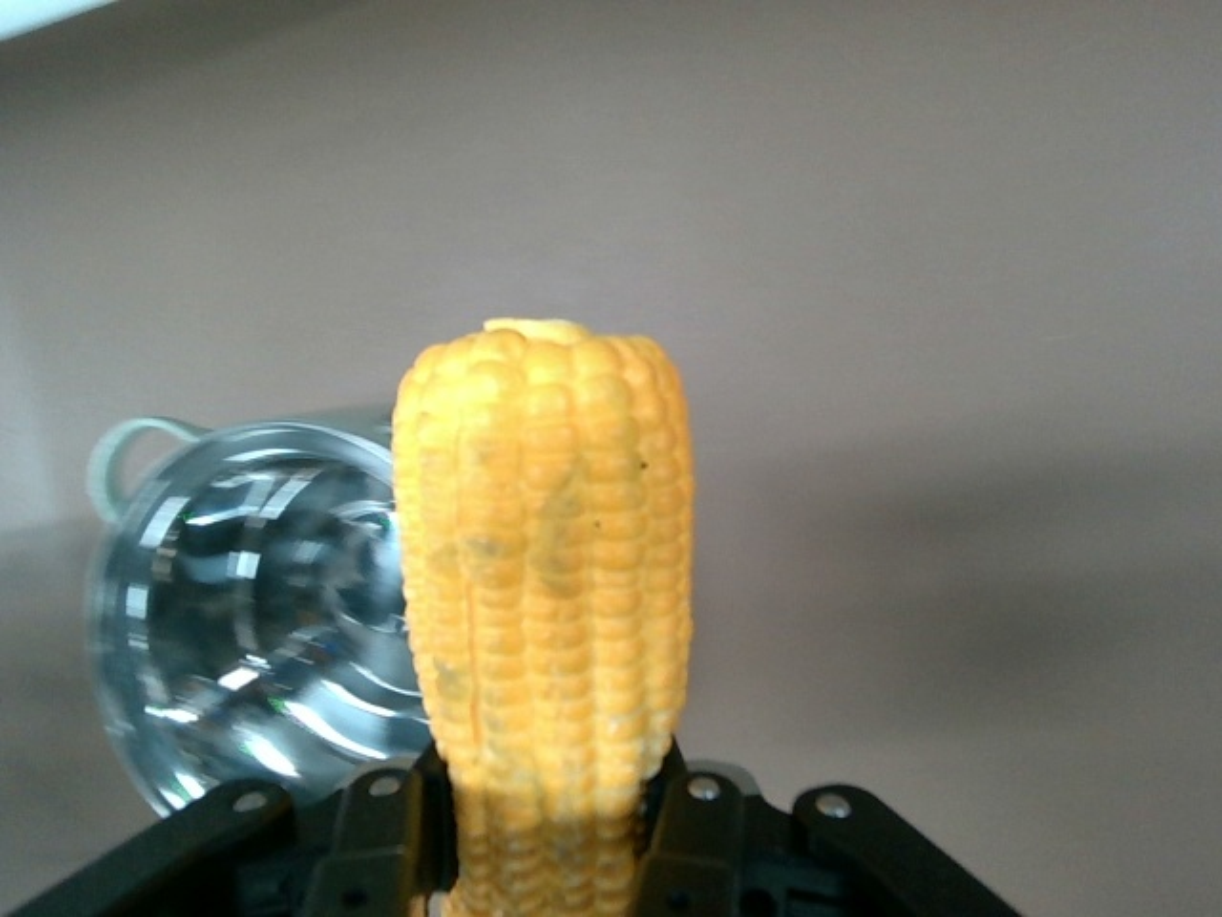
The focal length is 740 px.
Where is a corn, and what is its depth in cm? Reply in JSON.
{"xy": [541, 430], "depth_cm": 10.2}
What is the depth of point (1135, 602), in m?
0.397
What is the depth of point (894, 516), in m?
0.419
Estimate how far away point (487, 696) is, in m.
0.111
